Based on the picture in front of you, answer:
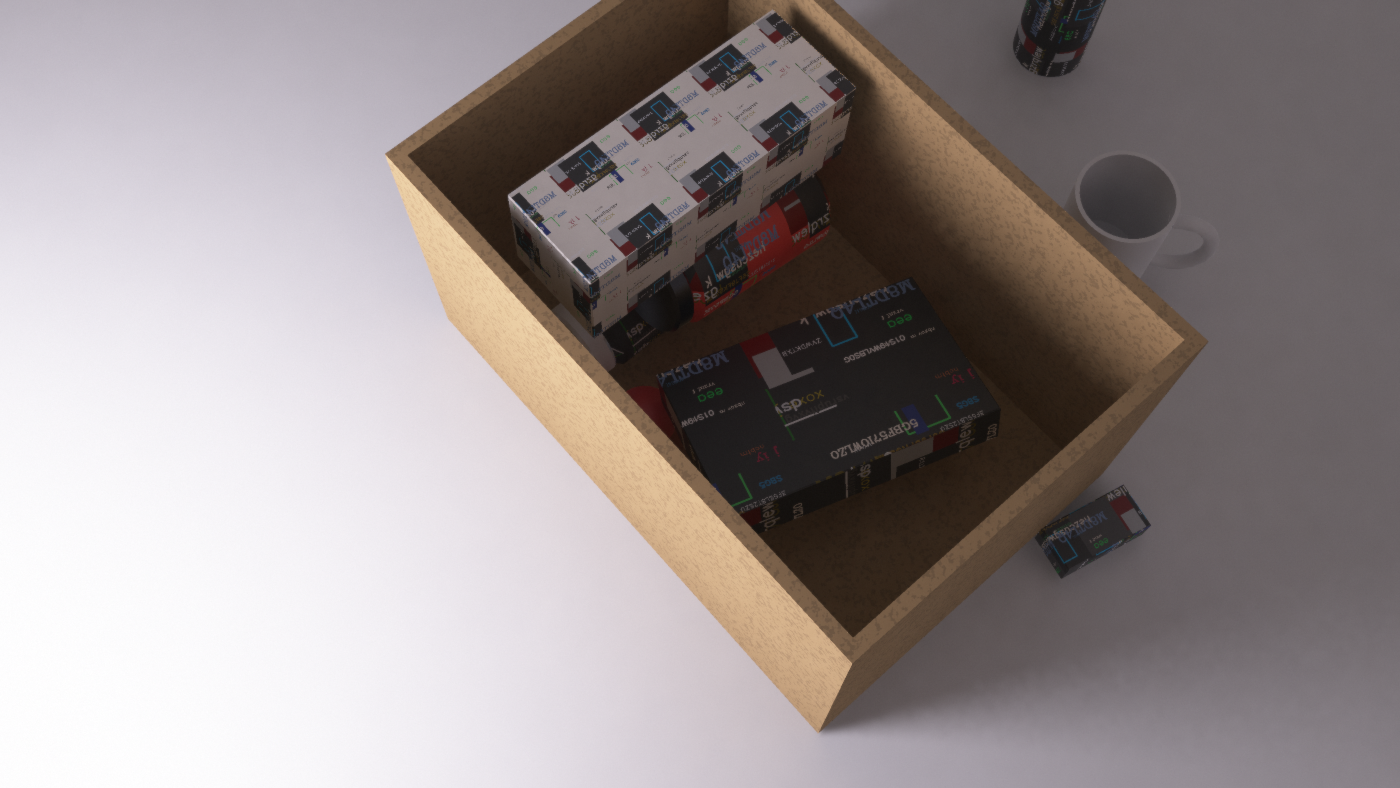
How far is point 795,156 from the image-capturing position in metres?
0.863

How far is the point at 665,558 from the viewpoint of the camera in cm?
94.2

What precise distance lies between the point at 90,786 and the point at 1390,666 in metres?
0.820

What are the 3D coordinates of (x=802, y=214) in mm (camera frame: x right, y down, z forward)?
(65, -114, 921)

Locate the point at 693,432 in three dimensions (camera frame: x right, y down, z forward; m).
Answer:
(-0.004, 0.024, 0.896)

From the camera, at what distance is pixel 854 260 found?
103.1cm

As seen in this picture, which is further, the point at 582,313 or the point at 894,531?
the point at 894,531

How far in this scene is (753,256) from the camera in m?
0.905

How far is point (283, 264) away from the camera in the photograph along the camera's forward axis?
1.033 m

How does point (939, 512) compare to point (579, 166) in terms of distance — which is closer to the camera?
point (579, 166)

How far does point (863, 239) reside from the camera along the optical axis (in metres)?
1.013

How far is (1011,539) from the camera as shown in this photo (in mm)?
836

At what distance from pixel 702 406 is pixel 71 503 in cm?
42.9

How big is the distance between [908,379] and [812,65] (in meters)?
0.201

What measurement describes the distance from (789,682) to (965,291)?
0.275m

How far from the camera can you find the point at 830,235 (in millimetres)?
1039

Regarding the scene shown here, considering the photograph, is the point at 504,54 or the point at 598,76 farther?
the point at 504,54
